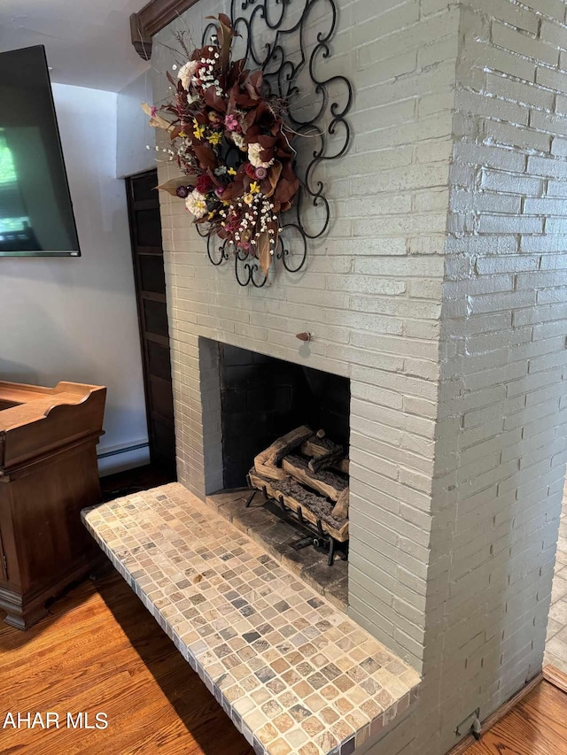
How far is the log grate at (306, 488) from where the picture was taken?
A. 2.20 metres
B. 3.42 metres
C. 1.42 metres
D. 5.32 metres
A. 2.20 metres
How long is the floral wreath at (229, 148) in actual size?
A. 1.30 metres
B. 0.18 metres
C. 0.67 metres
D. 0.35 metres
C. 0.67 metres
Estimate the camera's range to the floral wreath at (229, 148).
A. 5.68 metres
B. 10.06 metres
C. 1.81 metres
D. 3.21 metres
C. 1.81 metres
